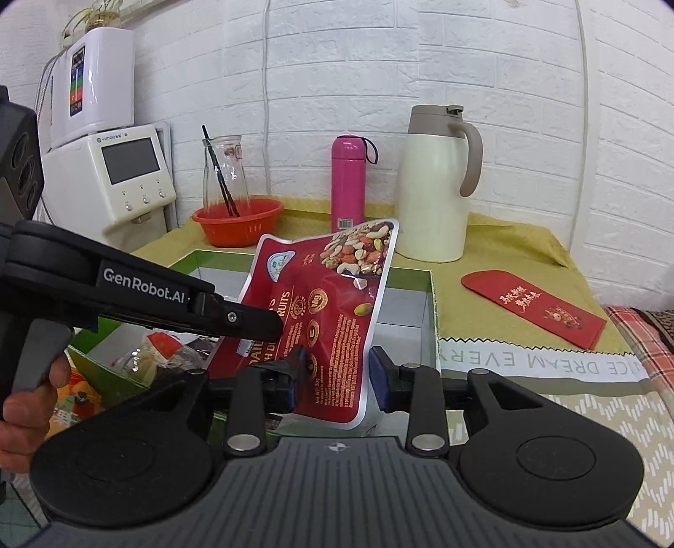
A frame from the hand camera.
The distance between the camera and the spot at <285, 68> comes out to 550 millimeters.
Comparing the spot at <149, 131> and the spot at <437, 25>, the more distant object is the spot at <149, 131>.
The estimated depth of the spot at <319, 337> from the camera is 141 millimeters.
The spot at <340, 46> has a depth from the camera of 504 millimeters.
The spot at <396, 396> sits 91 millimeters from the camera.
